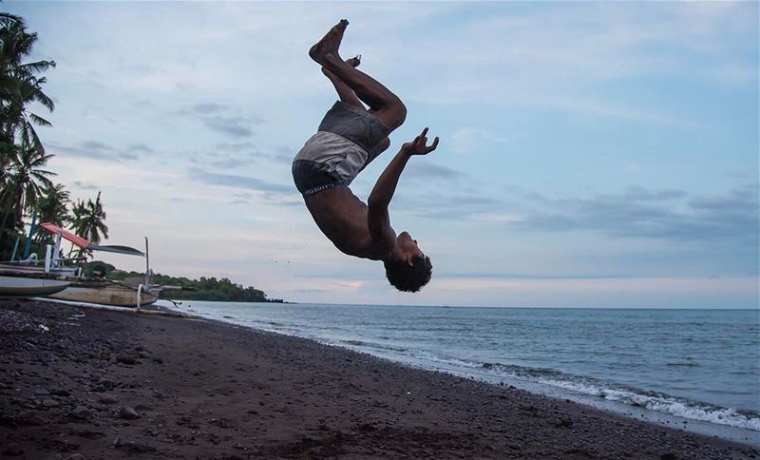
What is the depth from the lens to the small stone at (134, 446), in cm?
546.9
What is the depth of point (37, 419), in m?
5.715
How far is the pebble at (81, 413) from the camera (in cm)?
618.4
